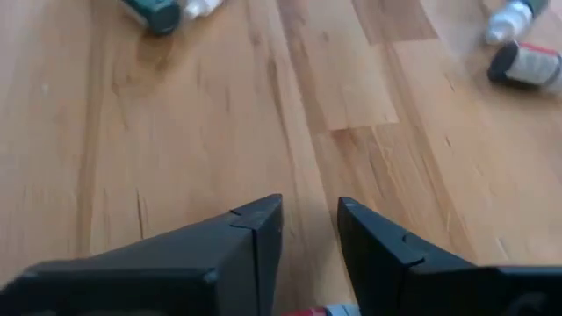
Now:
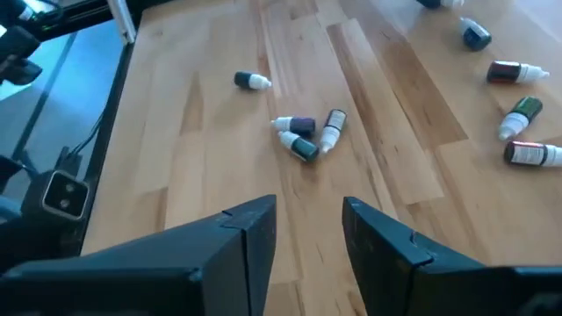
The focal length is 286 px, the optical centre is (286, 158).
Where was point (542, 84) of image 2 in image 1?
out of view
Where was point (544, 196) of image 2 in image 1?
[542, 135]
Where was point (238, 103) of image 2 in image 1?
out of view
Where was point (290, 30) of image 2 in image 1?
out of view
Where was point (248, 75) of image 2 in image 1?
out of view
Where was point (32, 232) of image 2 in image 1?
out of view
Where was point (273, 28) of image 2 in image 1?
out of view
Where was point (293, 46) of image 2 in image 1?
out of view
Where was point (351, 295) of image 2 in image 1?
hidden
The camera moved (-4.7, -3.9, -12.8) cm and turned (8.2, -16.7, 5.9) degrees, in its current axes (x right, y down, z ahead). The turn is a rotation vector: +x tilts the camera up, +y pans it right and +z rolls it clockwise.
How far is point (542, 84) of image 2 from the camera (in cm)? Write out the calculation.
Same point in image 1: out of view, so can't triangulate
Depth ~ 28.0 cm
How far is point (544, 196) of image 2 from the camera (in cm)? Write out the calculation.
Same point in image 1: (542, 135)
Lens distortion: small
With the camera's turn undone = (542, 135) rotated by (-8.2, 16.7, -5.9) degrees = (744, 133)
Shift in x = 744 - 544 = 200 px
Pixels from centre = 744 - 286 = 458 px
Depth = (focal length * move right - pixels from centre * move ahead) / shift = (286 * (-4.7) - 458 * (-12.8)) / 200 = (-1344.2 - (-5862.4)) / 200 = 4518.2 / 200 = 22.6 cm
